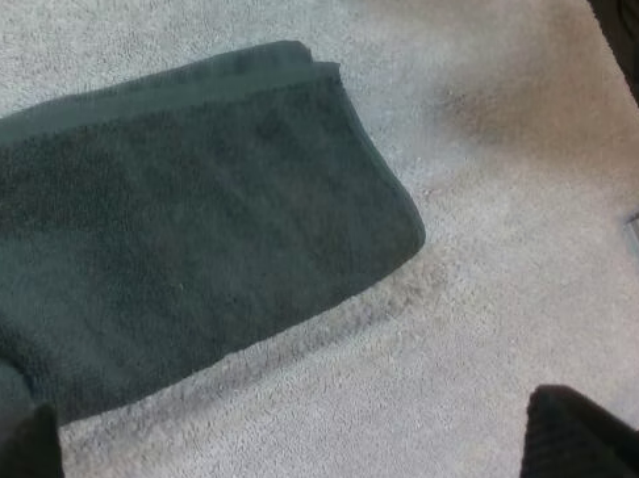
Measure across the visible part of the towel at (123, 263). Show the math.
Actual span ≈ 14.3 cm
Edges: (73, 97), (161, 386)
Apparent span = sqrt((161 - 73)^2 + (386 - 97)^2) = 302 px
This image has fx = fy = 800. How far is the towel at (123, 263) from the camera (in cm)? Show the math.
Distance = focal length * actual span / apparent span = 800 * 14.3 / 302 = 37.9 cm
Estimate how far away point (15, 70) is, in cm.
37.3
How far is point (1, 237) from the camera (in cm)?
34.8
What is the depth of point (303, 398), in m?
0.40
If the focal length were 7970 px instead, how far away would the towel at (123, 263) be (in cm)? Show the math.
Distance = focal length * actual span / apparent span = 7970 * 14.3 / 302 = 377.4 cm
